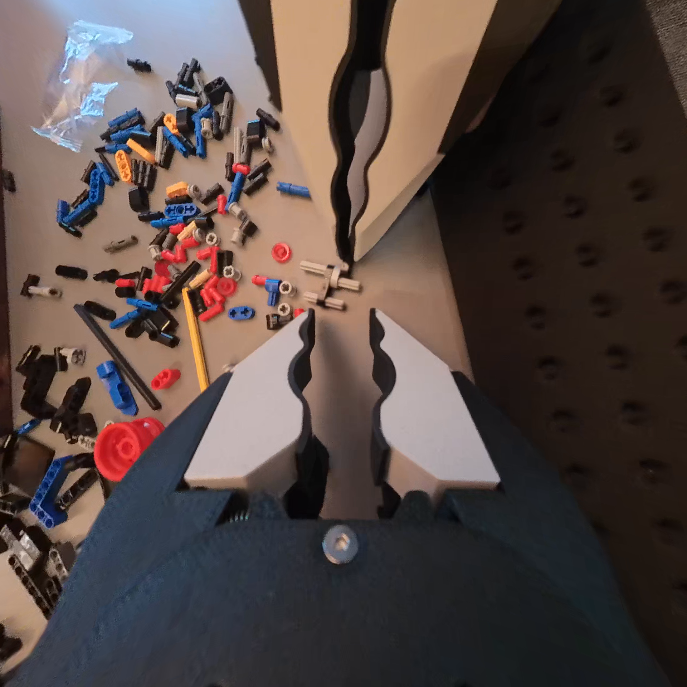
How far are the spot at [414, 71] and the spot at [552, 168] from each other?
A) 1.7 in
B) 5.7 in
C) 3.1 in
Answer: C
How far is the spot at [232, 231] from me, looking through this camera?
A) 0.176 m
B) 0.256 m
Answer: A
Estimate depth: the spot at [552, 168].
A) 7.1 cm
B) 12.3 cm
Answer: B
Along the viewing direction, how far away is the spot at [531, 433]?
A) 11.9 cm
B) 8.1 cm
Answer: A
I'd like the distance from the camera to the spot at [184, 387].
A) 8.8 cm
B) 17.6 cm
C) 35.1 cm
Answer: B
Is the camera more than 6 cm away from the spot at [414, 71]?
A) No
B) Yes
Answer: B
